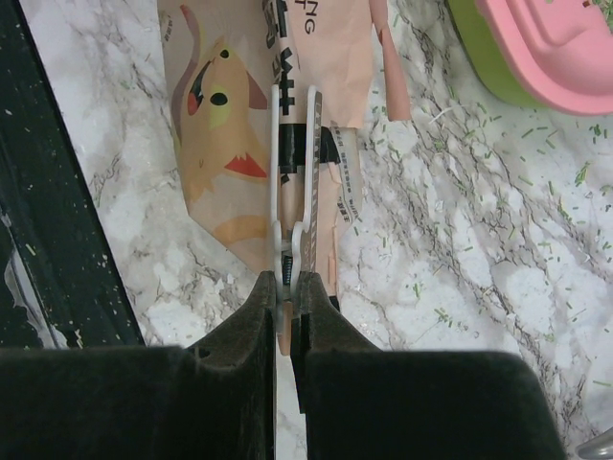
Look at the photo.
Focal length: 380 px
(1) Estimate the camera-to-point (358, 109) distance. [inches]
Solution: 8.6
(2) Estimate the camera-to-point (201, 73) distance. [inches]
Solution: 8.6
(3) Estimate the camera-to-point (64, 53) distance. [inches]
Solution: 11.6
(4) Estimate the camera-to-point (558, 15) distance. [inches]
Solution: 9.3
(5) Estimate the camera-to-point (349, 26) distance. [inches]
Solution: 7.7
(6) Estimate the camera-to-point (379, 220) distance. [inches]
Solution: 12.8
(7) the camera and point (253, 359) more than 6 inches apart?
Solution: no
